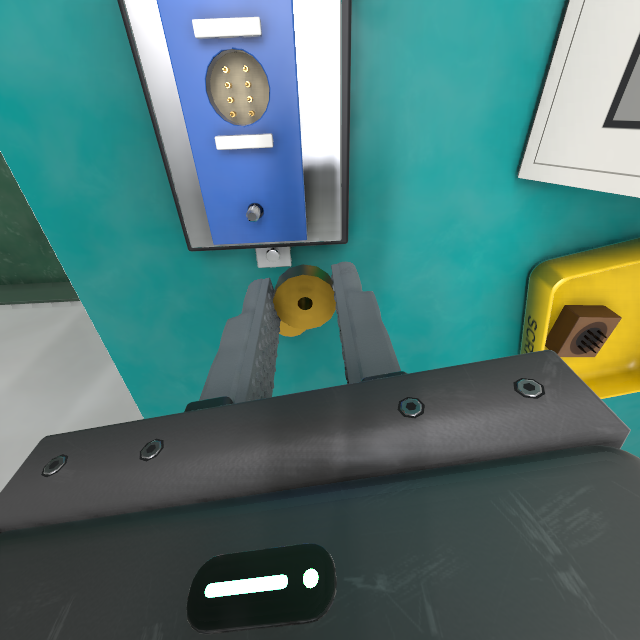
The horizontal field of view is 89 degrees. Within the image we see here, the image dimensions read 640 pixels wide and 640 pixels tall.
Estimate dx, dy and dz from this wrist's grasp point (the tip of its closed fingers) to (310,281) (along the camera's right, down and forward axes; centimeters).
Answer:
(0.3, -0.2, -1.6)

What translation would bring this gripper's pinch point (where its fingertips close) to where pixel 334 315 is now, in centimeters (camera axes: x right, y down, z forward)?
(1.9, 1.1, 10.7)

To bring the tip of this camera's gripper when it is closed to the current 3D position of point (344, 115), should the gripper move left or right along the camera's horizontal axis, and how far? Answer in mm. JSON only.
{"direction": "right", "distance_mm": 19}

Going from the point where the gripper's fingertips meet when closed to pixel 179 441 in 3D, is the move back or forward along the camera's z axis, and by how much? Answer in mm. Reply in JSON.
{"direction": "back", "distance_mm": 88}

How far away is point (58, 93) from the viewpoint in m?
0.171

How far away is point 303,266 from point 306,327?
0.092 ft

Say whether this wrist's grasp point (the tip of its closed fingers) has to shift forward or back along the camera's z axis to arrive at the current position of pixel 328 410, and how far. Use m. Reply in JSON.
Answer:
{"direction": "back", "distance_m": 0.090}

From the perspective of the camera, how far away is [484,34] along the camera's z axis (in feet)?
0.540

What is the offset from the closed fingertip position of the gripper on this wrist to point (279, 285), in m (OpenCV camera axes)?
(-0.010, 0.000, -0.015)

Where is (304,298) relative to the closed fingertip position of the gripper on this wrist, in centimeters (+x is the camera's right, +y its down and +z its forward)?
(0.0, 0.4, 0.0)

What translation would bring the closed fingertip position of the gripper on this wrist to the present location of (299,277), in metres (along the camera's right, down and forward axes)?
(-0.002, -0.003, -0.018)

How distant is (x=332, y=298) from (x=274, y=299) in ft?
0.082

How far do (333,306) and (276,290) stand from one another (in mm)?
26

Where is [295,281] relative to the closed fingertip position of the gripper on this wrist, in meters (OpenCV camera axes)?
(-0.003, -0.002, -0.017)

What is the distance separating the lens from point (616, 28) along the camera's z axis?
0.475ft

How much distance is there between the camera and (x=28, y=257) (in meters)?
1.029

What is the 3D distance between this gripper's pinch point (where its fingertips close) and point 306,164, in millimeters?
70

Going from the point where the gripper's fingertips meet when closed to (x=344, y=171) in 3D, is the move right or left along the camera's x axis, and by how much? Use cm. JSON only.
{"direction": "right", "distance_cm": 2.0}

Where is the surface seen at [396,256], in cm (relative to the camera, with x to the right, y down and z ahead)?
(5.5, -4.5, 23.2)

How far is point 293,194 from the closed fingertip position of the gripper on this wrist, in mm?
45
